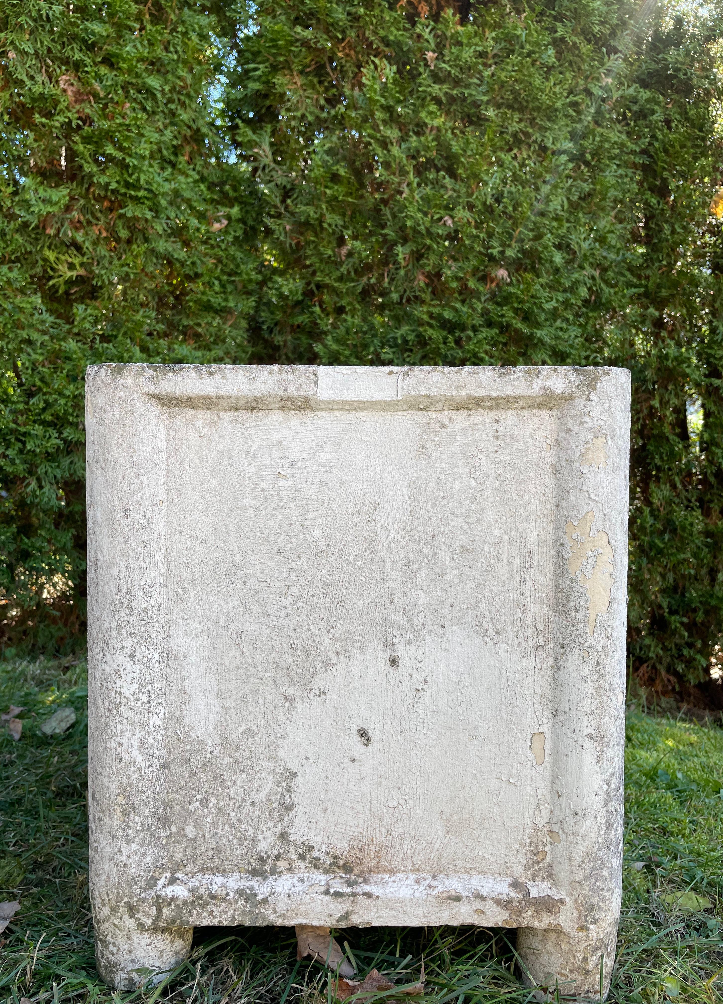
### How far into the scene is the recessed front panel at (358, 638), counting from the camera?
about 29.8 inches

### is the recessed front panel at (358, 638) thinner than 20 inches across
Write 1 for yes and 0 for no.
1

### Work out how far the recessed front panel at (358, 638) is from the brown leaf on grass at (321, 948).
about 10.8 inches

### camera to the brown leaf on grass at (321, 948) distance pls
about 30.8 inches

